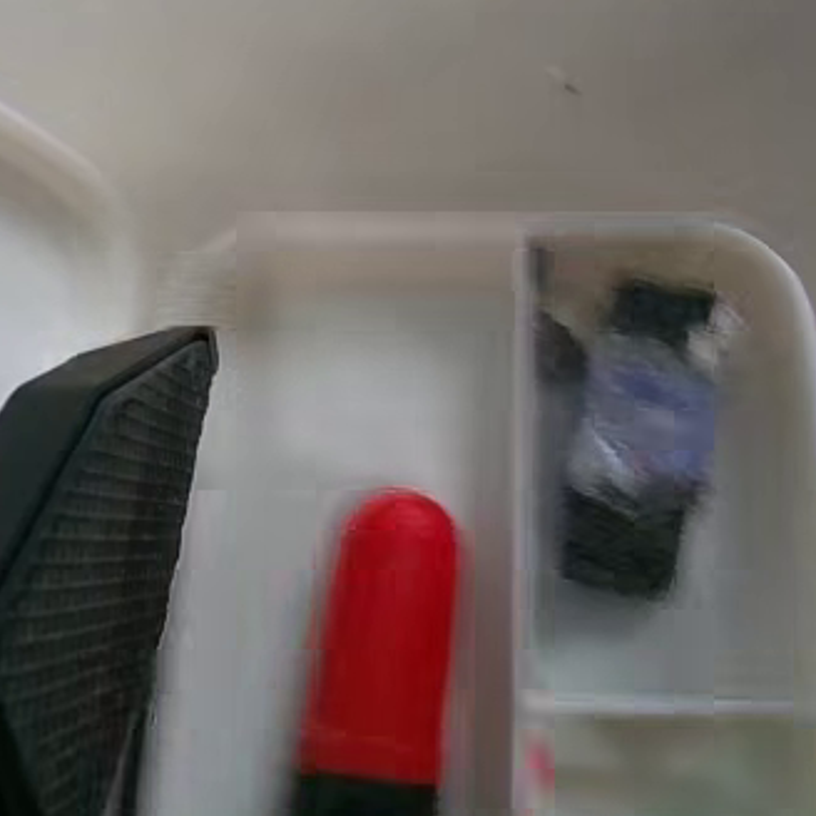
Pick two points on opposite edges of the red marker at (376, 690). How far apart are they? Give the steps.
Real size ≈ 1.9 cm
Opposite edges: (310, 683), (446, 699)
Size in the image = √((446 − 310)² + (699 − 683)²) = 137 px
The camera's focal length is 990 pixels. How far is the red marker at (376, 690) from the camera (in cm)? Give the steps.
Distance = focal length × real size / size in the image = 990 × 1.9 / 137 = 13.7 cm
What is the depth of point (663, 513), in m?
0.139
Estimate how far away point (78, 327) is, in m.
0.162
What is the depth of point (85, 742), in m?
0.068
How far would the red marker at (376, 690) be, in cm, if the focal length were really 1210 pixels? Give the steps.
Distance = focal length × real size / size in the image = 1210 × 1.9 / 137 = 16.8 cm
